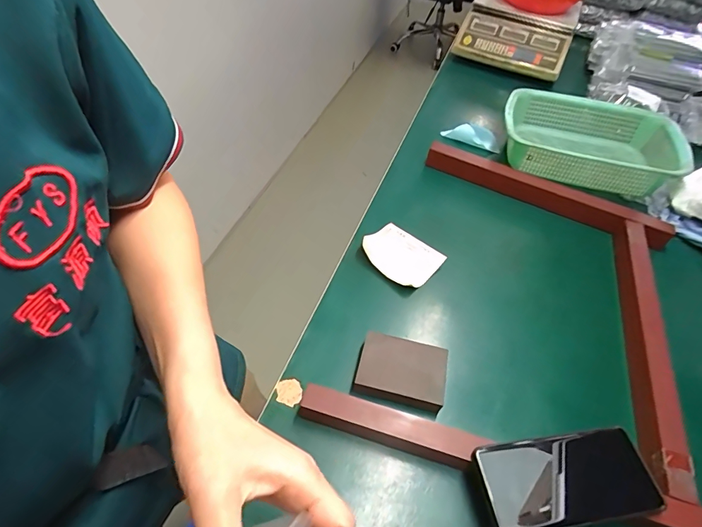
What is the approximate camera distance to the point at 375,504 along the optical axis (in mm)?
384

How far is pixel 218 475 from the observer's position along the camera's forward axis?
18.9cm

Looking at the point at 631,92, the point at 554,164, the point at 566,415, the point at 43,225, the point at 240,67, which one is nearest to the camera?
the point at 43,225

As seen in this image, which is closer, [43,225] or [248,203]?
[43,225]

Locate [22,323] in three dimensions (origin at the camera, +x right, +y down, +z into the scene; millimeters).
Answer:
(-125, 23, 151)

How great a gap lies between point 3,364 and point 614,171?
0.774 meters

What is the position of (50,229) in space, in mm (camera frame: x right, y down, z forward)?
(-122, -14, 160)

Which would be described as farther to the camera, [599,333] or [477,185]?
[477,185]

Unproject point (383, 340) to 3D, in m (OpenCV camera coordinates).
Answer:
(0.038, 0.091, 0.466)

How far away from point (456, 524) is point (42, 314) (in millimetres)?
395

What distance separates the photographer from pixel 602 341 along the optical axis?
1.749 ft

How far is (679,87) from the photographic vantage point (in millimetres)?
817

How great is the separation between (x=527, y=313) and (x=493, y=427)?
170 millimetres

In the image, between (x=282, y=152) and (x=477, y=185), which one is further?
(x=282, y=152)

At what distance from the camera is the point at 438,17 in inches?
89.92

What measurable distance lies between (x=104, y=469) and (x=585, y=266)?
2.134 ft

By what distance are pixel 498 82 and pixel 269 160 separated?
104.0 cm

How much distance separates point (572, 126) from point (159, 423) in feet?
2.820

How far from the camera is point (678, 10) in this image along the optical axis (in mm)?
1006

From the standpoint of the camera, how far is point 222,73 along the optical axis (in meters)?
1.656

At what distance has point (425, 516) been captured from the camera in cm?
38.6

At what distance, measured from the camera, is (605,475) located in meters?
0.382

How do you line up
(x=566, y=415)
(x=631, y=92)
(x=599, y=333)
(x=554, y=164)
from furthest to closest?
(x=631, y=92) → (x=554, y=164) → (x=599, y=333) → (x=566, y=415)
